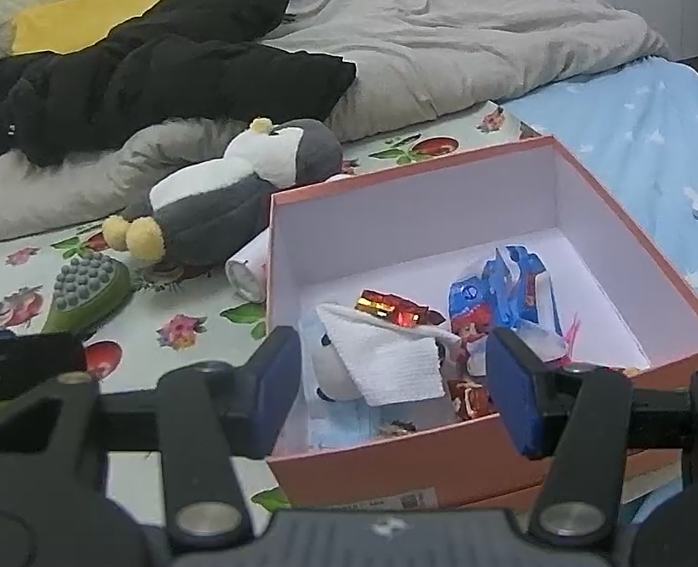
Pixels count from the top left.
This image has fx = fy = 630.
**Estimate the camera's range to the spot at <403, 88>.**
0.928 meters

**Estimate the camera's range to the spot at <373, 49>.**
0.970 meters

**Estimate the camera's range to the spot at <377, 55>.**
0.951 meters

**Estimate the camera's range to the spot at <71, 165>.**
0.951 meters

**Estimate the camera's range to the spot at <437, 296>.**
0.636 meters

**Estimate the camera's range to the spot at <339, 4>.**
1.257 meters

**Estimate the distance that separates the spot at <377, 55> and the spot at <71, 165>.**
0.542 meters

